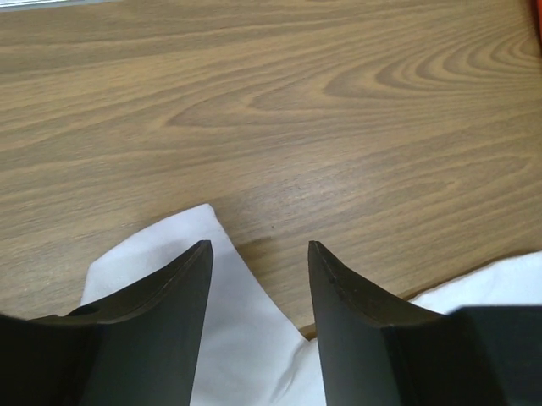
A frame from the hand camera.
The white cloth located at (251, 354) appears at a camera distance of 18 cm.
